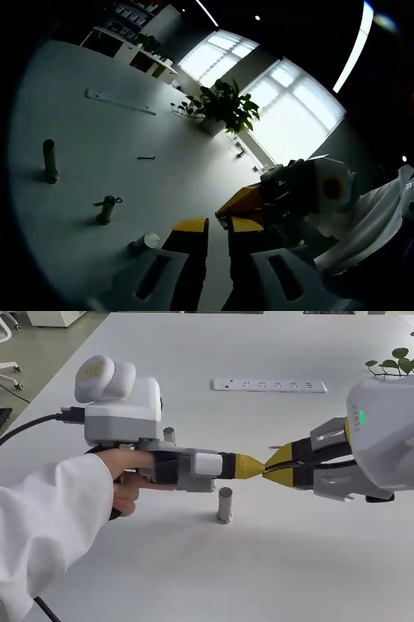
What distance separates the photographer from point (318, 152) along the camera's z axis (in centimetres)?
191.5

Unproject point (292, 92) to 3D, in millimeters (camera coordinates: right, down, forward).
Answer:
(1500, -1285, 2151)

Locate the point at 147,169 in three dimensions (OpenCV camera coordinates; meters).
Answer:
(-0.149, 0.023, 0.276)

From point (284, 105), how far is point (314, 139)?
842 mm

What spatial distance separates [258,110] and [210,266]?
8.694ft

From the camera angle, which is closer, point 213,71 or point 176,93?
point 176,93

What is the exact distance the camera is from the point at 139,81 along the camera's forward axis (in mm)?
575

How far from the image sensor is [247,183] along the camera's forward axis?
757mm

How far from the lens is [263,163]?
2.36 metres

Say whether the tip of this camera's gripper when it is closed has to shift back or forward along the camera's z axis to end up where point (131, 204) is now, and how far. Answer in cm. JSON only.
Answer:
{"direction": "forward", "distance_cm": 7.3}

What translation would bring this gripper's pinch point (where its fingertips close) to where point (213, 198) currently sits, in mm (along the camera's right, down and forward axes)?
(-11, 58, 279)

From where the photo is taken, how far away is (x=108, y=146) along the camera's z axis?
21.8 cm

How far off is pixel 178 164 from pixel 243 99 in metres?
0.62

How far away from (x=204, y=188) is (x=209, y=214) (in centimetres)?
9.0

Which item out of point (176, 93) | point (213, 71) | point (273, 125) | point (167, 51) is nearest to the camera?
point (176, 93)

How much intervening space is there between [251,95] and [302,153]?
148.2 cm

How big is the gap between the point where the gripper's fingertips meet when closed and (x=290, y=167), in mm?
109

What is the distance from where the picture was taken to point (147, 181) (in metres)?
0.25

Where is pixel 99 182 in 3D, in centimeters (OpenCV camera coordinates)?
(-18.8, 3.9, 16.1)

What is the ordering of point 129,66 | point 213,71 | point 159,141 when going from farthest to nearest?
point 213,71 > point 129,66 > point 159,141

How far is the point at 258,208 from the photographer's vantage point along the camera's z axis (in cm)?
13.5

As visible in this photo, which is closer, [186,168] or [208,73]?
[186,168]

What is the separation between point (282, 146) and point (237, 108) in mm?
1836

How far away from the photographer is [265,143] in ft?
7.88

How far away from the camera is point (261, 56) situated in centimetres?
228.8

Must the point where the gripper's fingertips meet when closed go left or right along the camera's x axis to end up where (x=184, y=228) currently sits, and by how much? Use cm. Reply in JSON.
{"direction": "left", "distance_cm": 2.7}

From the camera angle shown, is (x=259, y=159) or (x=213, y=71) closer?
(x=259, y=159)
